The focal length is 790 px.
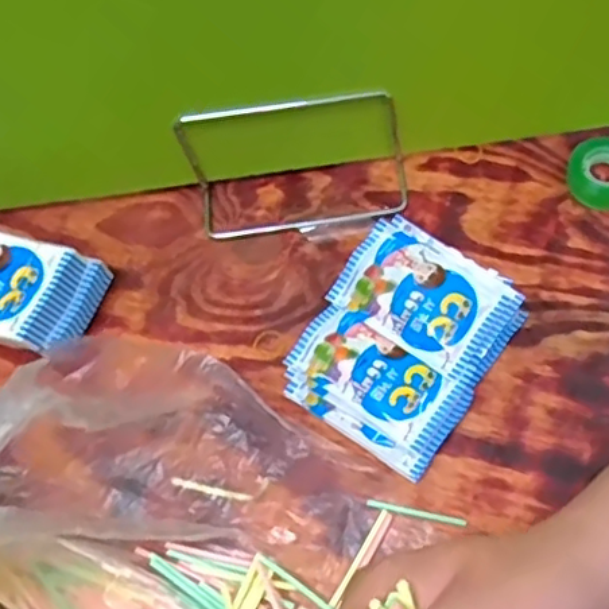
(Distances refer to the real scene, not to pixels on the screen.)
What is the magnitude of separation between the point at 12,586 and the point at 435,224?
0.347m

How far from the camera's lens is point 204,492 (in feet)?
1.620

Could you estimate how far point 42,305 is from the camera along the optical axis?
534 millimetres

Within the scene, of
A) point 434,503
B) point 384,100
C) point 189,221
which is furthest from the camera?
point 189,221

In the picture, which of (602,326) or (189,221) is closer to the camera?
(602,326)

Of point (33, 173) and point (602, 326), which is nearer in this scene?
point (602, 326)

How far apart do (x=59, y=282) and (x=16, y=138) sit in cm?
13.9

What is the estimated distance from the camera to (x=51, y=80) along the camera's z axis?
0.595 metres

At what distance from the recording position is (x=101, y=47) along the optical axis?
1.905ft

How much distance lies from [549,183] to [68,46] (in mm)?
353

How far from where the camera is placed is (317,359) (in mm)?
494

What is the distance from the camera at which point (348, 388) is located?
1.594 feet

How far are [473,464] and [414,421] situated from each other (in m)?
0.049

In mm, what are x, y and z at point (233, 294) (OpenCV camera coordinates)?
(-45, -7, 564)

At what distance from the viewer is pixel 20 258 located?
0.555m

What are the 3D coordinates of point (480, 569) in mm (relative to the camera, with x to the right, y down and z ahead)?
(59, 88, 255)

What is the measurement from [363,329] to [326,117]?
0.493 ft

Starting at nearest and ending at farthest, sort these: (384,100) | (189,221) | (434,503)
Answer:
(434,503) < (384,100) < (189,221)

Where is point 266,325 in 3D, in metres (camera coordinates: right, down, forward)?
(-0.023, 0.014, 0.548)

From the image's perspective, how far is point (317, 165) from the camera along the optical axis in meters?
0.586

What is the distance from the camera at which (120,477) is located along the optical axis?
48.9 centimetres
